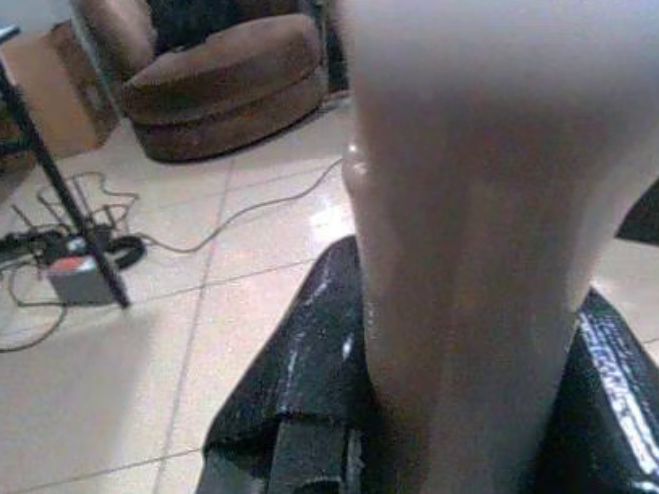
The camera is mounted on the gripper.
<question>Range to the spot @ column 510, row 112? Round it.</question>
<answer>2 inches</answer>
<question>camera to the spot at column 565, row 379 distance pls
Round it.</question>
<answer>3 inches</answer>
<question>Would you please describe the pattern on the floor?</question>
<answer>The pale, shiny floor is divided into large tiles by thin, dark lines.</answer>
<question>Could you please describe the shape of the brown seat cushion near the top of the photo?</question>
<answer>It is rounded, with a broad, curved front edge.</answer>
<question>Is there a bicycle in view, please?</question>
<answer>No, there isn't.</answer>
